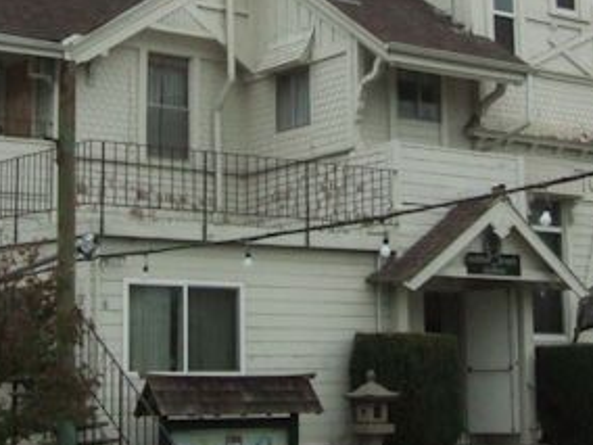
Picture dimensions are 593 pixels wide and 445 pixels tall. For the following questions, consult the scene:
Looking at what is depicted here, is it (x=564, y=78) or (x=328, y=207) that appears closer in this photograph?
(x=328, y=207)

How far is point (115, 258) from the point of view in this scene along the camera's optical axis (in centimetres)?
1928

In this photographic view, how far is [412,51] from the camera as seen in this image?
23619 mm

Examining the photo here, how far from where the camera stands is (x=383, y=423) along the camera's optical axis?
788 inches

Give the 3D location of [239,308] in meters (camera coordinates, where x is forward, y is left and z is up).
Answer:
(20.42, 0.79, -1.18)

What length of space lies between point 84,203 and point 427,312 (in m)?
7.19

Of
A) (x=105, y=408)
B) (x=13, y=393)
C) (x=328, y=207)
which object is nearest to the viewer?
(x=13, y=393)

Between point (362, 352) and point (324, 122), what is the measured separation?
4.91 meters

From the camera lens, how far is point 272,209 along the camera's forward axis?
24071 mm

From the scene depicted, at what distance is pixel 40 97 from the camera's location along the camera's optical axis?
2377cm

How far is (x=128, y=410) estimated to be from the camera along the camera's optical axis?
1921 cm

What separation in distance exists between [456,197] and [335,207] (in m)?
2.04

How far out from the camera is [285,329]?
2083 centimetres

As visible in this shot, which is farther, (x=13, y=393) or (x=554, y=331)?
(x=554, y=331)

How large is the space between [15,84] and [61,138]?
1060 cm

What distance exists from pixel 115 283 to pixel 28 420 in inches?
283

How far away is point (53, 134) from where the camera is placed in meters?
23.1

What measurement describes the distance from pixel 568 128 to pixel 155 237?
1055 centimetres

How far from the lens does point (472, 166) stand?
2404cm

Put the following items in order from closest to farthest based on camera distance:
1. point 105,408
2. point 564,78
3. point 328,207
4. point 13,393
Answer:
point 13,393, point 105,408, point 328,207, point 564,78

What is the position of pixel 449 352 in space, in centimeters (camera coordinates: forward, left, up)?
(2120, -221, -187)

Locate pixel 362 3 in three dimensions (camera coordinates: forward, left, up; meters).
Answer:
(25.47, -1.15, 3.82)
